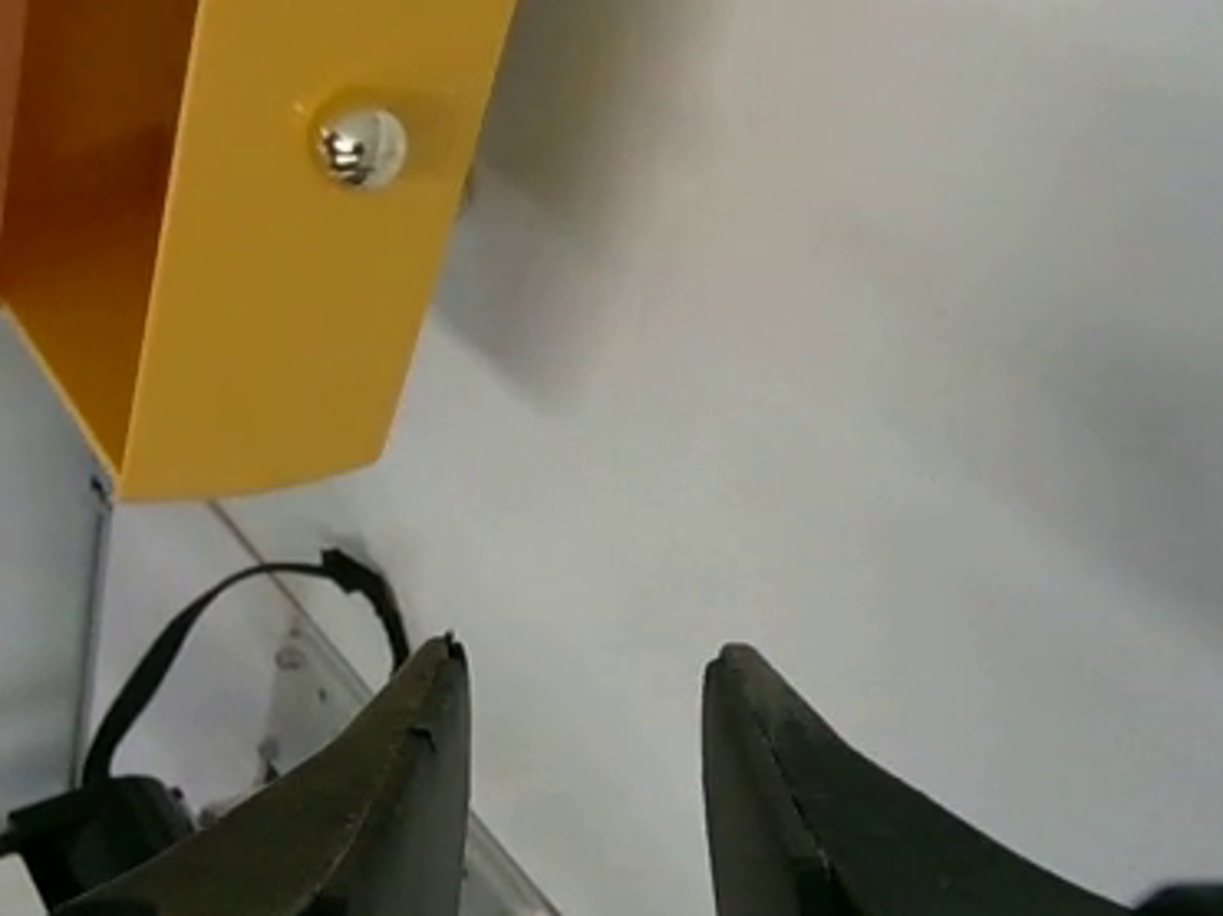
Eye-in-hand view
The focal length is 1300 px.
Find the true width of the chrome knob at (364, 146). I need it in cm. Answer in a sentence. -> It's about 2.1 centimetres across.
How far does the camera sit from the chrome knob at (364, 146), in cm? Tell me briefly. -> Roughly 29.4 centimetres.
